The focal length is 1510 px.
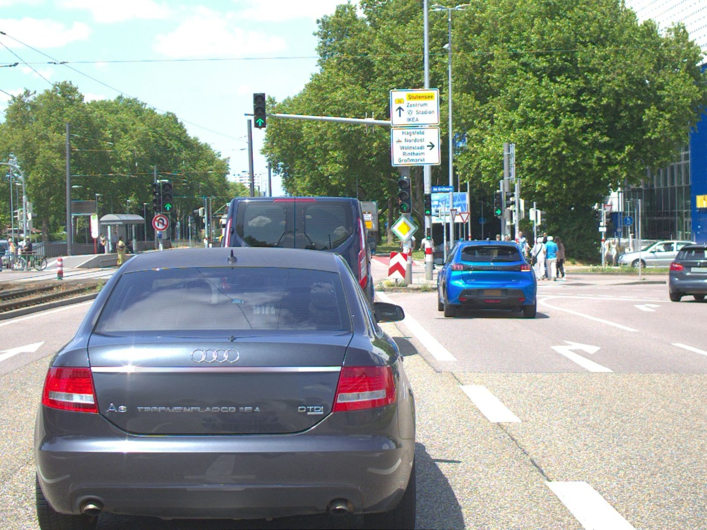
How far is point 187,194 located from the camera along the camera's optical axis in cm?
5433

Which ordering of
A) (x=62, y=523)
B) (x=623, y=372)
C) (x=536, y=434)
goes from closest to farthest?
(x=62, y=523) < (x=536, y=434) < (x=623, y=372)

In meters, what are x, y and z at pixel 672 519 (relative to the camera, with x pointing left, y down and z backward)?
(-1.72, 1.37, -8.21)

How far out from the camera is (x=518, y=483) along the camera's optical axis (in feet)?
30.3

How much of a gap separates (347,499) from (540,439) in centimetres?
491

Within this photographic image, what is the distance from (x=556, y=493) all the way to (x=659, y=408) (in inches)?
188

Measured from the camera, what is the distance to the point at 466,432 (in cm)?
1162

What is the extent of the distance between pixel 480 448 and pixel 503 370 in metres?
6.34

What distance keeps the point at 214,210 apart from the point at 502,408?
214ft

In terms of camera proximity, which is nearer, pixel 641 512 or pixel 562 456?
pixel 641 512

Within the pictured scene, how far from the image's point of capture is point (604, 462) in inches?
399

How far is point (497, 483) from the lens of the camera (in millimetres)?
9255

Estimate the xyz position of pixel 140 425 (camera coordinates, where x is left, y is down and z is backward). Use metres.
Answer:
(0.93, 0.70, -6.60)

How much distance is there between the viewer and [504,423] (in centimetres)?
1222

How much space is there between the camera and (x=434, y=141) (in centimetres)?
4836

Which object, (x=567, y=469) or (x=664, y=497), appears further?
(x=567, y=469)

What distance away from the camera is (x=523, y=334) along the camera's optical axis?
23331mm

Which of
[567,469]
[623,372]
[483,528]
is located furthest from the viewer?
[623,372]

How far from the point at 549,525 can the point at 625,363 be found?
10.5 metres

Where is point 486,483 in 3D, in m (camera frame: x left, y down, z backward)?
(-0.82, 1.33, -9.33)

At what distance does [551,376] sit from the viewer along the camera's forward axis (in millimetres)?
16504

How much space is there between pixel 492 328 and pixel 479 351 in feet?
15.9
